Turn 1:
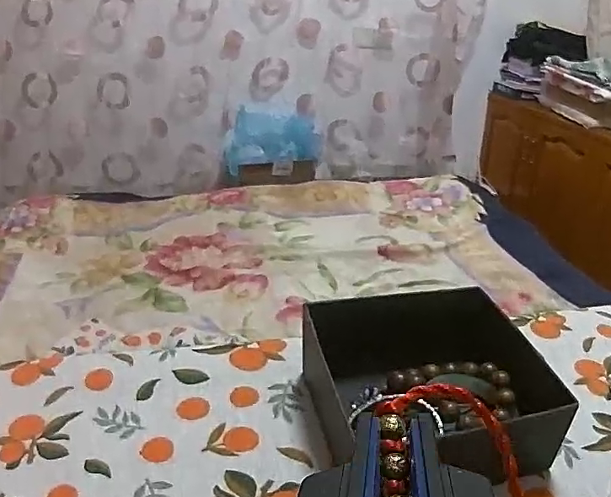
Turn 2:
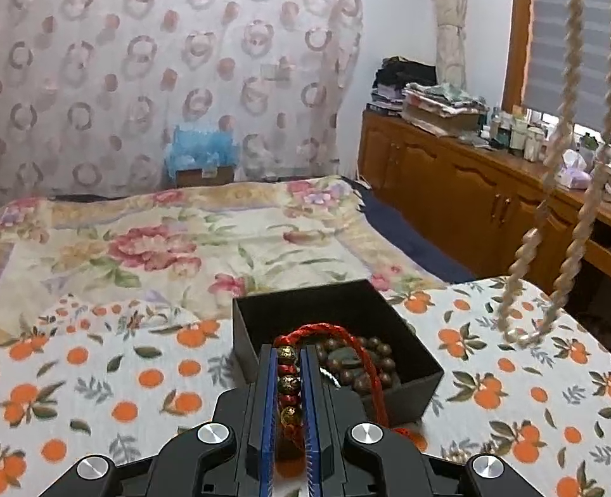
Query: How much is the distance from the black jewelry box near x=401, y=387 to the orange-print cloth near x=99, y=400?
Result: 23 cm
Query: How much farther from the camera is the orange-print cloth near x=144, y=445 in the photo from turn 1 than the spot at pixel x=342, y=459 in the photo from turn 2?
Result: 21 cm
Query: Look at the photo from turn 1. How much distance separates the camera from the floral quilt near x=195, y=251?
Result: 118 cm
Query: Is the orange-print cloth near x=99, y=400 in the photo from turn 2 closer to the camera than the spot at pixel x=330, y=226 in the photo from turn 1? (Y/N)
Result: Y
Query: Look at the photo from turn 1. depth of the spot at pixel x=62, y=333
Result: 85 cm
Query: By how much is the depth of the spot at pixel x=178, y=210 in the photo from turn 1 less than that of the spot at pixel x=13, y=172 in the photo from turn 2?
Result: 25 cm
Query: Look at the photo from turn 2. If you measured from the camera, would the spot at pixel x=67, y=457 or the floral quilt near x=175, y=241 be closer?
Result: the spot at pixel x=67, y=457
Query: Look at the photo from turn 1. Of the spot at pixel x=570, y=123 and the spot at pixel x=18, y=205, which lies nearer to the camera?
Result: the spot at pixel x=18, y=205
